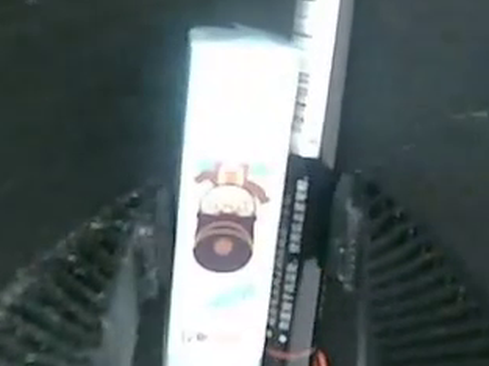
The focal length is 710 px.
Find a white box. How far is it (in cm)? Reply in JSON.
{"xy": [242, 68], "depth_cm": 10.2}
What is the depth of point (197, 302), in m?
0.114
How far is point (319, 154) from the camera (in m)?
0.118
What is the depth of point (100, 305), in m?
0.098
